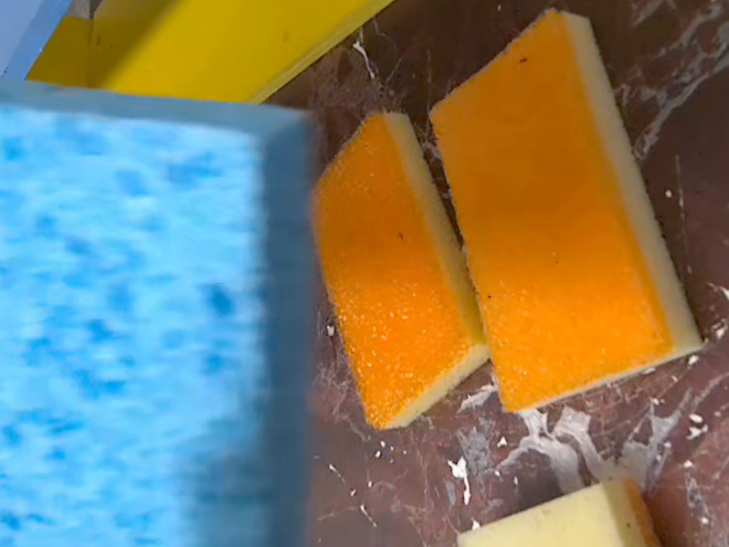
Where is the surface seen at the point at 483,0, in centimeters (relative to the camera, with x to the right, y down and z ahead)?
(5.1, -10.9, 30.5)

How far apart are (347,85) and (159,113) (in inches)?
11.95

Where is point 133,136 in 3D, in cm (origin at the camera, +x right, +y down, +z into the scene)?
(-2.9, -1.6, 9.3)

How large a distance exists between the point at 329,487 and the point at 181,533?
0.284 m

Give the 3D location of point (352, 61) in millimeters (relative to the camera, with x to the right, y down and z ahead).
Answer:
(-6, -105, 383)

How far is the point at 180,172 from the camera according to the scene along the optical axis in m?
0.092

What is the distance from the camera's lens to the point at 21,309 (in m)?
0.110

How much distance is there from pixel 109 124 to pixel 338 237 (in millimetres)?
260

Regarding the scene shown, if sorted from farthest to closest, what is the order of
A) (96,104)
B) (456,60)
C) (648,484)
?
(456,60)
(648,484)
(96,104)

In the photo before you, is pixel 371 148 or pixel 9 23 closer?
pixel 371 148

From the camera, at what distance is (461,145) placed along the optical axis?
28.5 cm

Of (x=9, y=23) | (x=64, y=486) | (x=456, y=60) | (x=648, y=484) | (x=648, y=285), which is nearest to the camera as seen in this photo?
(x=64, y=486)

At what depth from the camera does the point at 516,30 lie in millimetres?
291

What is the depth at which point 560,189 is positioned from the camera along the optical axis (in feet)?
0.809

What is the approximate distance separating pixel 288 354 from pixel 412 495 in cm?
25.3

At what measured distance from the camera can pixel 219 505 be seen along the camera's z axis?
4.31 inches

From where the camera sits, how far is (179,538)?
4.51 inches

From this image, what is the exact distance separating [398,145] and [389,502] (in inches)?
5.91

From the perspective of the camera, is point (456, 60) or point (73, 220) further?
point (456, 60)

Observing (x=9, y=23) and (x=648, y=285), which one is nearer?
(x=648, y=285)

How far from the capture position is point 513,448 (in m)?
0.291

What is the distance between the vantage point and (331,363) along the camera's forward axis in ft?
1.286

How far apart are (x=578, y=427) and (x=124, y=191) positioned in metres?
0.208
